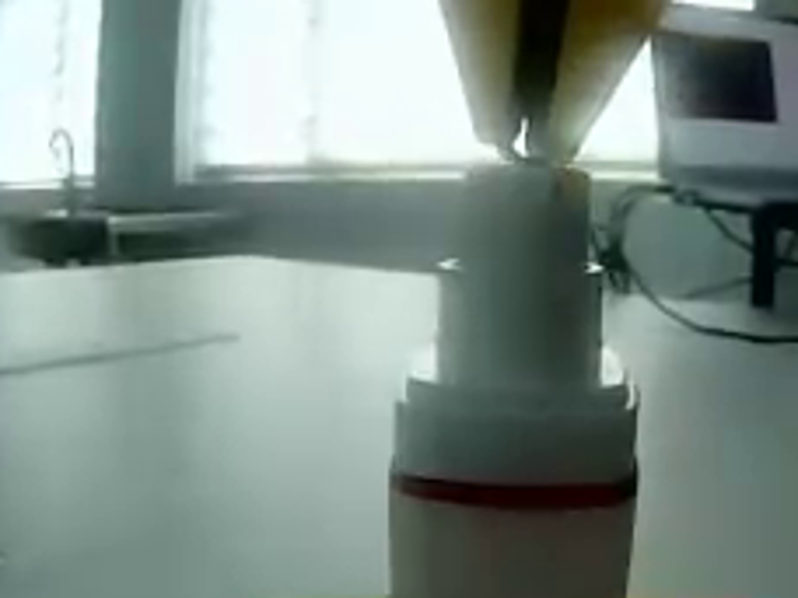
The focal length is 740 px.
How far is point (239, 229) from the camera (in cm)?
201.1
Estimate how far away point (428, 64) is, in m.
1.615
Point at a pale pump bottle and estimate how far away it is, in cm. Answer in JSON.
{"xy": [519, 417], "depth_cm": 7.8}
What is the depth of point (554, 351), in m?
0.081
